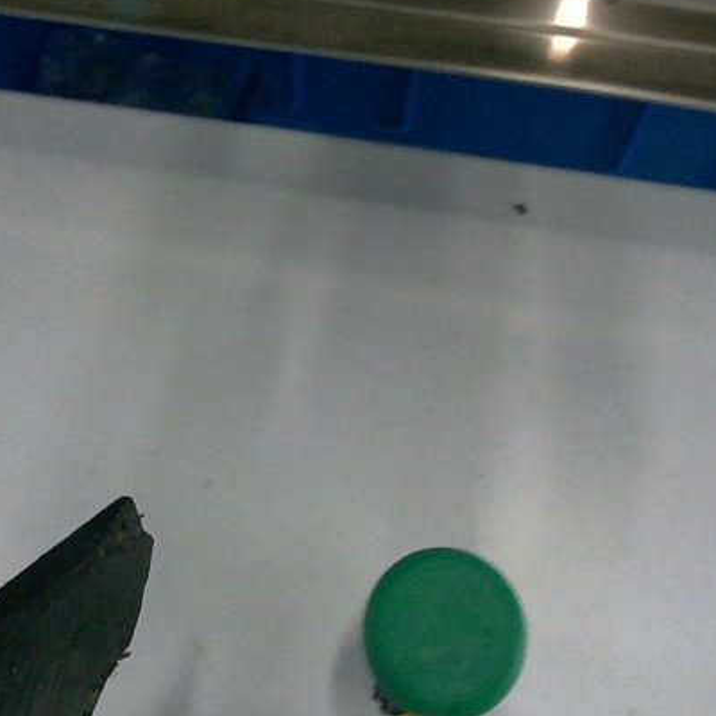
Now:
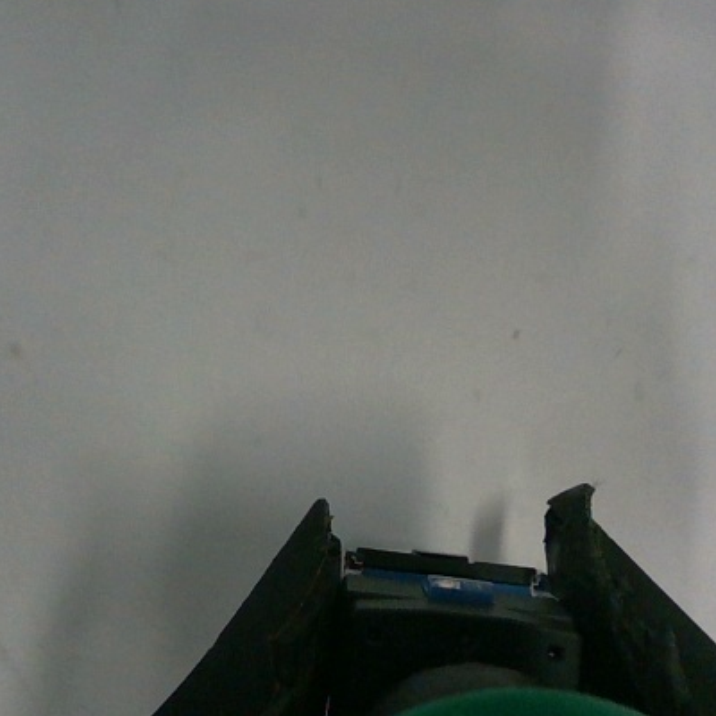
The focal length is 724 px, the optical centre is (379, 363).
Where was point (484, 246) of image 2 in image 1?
[474, 434]
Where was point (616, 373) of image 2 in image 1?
[546, 502]
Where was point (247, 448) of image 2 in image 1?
[350, 541]
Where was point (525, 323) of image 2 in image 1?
[497, 475]
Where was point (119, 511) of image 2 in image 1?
[281, 574]
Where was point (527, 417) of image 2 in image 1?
[499, 525]
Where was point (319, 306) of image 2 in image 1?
[387, 466]
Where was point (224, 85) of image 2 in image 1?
[336, 350]
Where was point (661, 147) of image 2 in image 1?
[568, 381]
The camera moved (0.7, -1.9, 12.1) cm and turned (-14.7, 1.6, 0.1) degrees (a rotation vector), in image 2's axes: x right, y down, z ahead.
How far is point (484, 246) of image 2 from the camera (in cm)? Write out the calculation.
Match in image 1: (474, 434)
Lens distortion: small
Corrected for the turn = (474, 434) rotated by (14.7, -1.6, -0.1) degrees = (454, 247)
Parallax in x = 454 - 484 = -30 px
Pixels from centre = 454 - 379 = 75 px
Depth = (focal length * move right - pixels from centre * move ahead) / parallax = (724 * 0.7 - 75 * 12.1) / (-30) = (506.8 - 907.5) / (-30) = -400.7 / (-30) = 13.4 cm
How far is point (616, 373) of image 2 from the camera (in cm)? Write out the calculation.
Match in image 1: (546, 502)
Lens distortion: small
Corrected for the turn = (546, 502) rotated by (14.7, -1.6, -0.1) degrees = (522, 314)
Parallax in x = 522 - 616 = -94 px
Pixels from centre = 522 - 379 = 143 px
Depth = (focal length * move right - pixels from centre * move ahead) / parallax = (724 * 0.7 - 143 * 12.1) / (-94) = (506.8 - 1730.3) / (-94) = -1223.5 / (-94) = 13.0 cm
